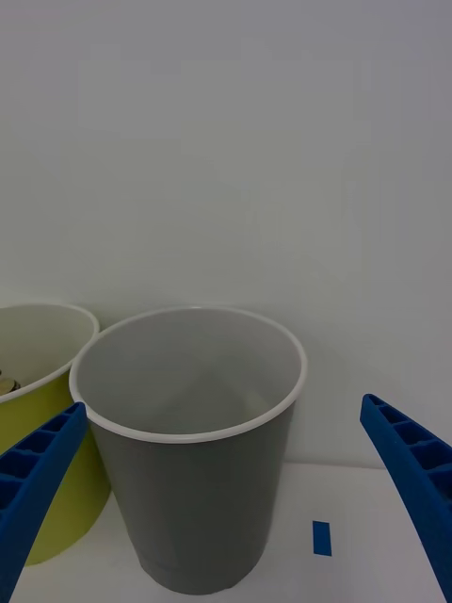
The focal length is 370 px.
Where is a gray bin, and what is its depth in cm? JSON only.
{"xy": [193, 426], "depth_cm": 45.6}
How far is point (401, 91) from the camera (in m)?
0.309
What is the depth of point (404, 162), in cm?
32.7
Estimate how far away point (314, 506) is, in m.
0.440
